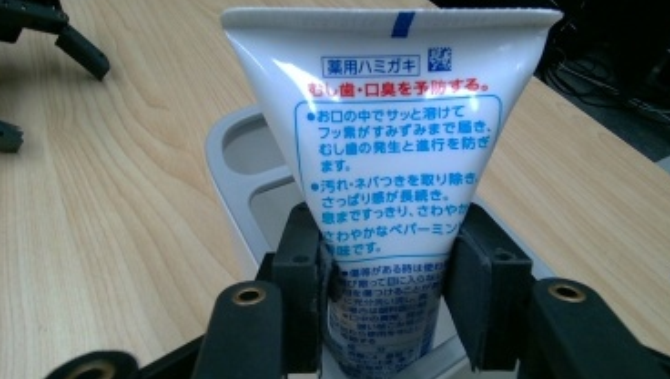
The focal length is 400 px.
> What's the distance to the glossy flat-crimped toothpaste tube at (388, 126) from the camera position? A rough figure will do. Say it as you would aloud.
Eight centimetres
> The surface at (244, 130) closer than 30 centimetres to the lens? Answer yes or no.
Yes
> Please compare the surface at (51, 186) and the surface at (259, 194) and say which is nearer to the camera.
The surface at (259, 194)
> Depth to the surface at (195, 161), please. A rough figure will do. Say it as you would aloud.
Twenty-nine centimetres
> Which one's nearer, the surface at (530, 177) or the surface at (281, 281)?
The surface at (281, 281)
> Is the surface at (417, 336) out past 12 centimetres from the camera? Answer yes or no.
No
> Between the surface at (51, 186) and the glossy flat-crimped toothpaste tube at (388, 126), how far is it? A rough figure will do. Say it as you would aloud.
Twenty-eight centimetres
